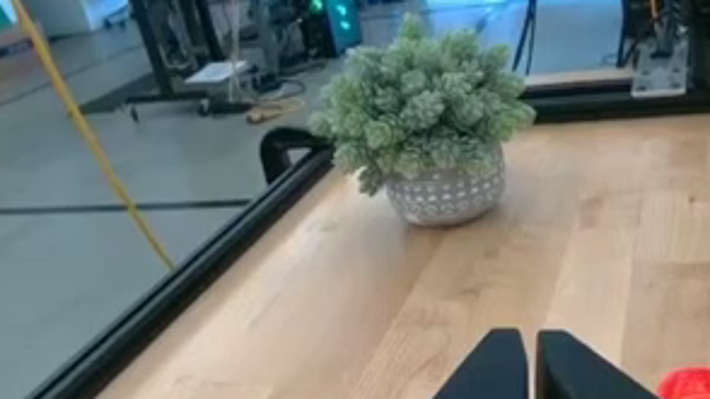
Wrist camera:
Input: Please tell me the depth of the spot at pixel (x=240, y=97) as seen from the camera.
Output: 14.8 feet
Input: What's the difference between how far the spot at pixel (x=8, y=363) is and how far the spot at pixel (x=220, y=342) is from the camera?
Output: 6.0 feet
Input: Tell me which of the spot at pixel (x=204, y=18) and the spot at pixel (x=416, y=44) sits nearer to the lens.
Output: the spot at pixel (x=416, y=44)
